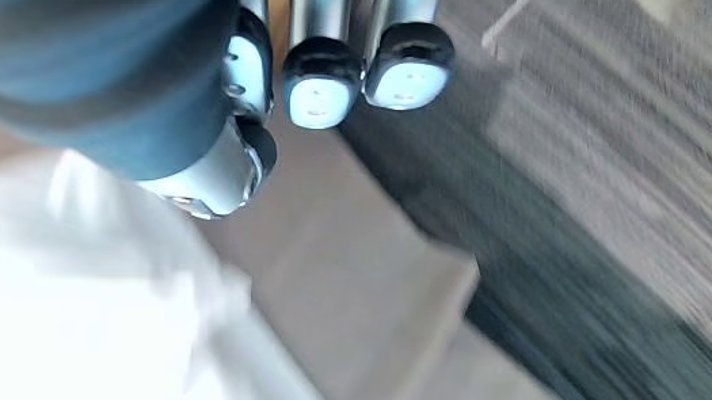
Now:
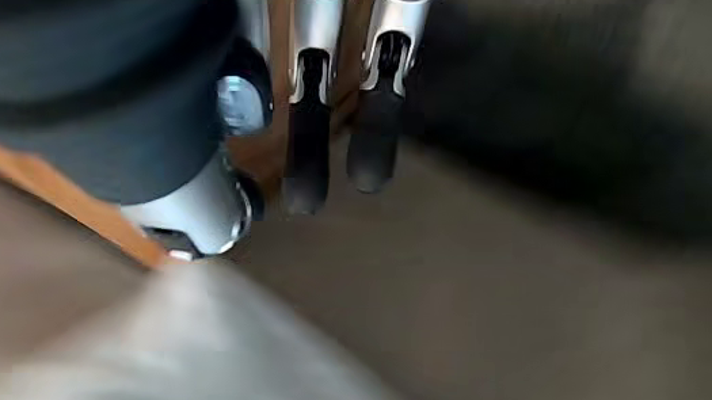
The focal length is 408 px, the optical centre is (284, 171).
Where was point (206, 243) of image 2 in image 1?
on the gripper
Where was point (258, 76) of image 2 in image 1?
on the gripper
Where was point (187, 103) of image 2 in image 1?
on the gripper
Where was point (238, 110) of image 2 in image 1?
moved
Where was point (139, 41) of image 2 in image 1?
on the gripper
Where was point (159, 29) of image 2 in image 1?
on the gripper
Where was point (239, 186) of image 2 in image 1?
on the gripper
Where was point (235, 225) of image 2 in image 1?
on the gripper
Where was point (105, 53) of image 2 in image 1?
on the gripper
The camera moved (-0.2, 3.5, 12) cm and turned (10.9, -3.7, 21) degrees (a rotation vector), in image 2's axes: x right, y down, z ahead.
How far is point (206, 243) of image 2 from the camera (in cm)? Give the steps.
Match in image 1: it moves with the camera, so can't triangulate
Estimated depth ≈ 9.5 cm
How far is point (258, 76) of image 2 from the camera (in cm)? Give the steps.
Match in image 1: it moves with the camera, so can't triangulate
Estimated depth ≈ 8.7 cm
